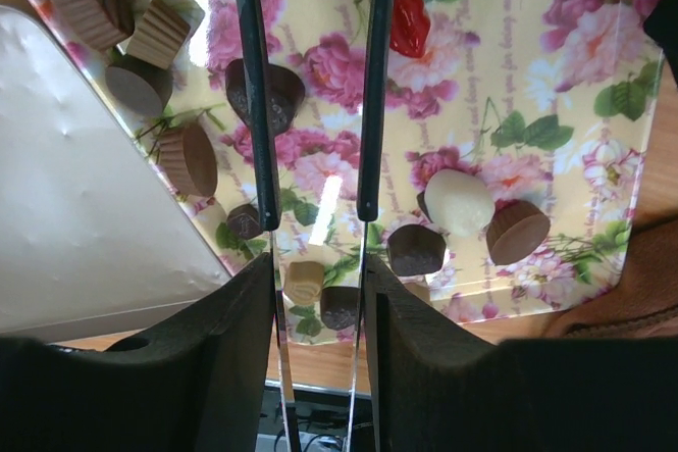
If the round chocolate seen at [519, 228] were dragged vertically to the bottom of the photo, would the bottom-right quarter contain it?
yes
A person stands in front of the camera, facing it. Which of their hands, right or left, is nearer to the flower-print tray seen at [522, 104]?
left
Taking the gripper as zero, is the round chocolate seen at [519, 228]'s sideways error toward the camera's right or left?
right
